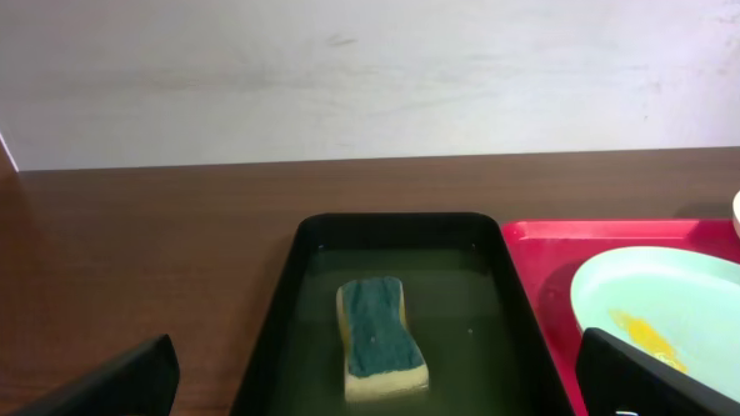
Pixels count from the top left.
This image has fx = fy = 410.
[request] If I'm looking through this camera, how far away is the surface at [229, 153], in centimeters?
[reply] 62.3 cm
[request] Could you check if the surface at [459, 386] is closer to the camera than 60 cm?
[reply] yep
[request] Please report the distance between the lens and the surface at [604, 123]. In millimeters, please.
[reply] 600 mm
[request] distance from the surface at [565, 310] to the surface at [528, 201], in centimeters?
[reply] 19.2 cm
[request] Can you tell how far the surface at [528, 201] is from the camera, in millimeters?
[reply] 494 mm
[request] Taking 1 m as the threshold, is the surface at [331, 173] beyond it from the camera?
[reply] nope
